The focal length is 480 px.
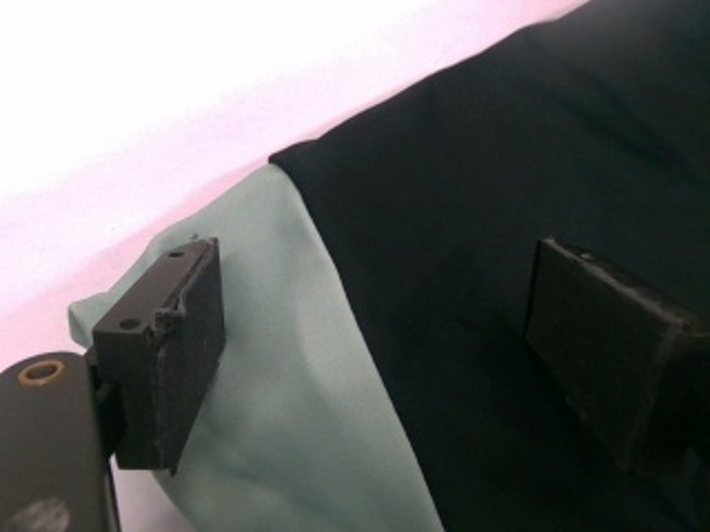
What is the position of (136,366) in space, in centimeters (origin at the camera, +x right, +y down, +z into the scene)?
(-3.1, 1.4, 6.5)

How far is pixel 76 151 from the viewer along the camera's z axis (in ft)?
0.47

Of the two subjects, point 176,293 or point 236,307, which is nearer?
point 176,293

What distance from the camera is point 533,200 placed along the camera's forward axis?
15.3cm

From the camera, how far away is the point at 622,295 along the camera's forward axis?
0.257ft

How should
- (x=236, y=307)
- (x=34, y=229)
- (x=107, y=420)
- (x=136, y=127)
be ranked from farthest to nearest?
(x=136, y=127) > (x=34, y=229) > (x=236, y=307) > (x=107, y=420)

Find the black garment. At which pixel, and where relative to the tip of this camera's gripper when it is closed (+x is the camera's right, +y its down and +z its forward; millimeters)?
(569, 167), offset (68, -39, 52)

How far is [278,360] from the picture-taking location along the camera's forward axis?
0.10 m

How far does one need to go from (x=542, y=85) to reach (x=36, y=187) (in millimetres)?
171

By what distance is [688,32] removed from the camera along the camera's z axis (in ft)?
0.62

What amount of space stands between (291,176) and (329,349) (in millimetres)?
53

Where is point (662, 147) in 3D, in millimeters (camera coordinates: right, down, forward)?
(106, -41, 172)

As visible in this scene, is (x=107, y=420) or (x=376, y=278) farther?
(x=376, y=278)

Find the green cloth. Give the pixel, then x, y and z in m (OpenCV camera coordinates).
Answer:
(300, 408), at (-0.011, 0.028, 0.093)

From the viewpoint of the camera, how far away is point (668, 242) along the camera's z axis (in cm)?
15.3

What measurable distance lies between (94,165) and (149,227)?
0.094 feet

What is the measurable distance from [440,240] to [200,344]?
0.08 metres

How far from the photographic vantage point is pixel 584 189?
0.16 metres

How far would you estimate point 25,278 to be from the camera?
122 millimetres
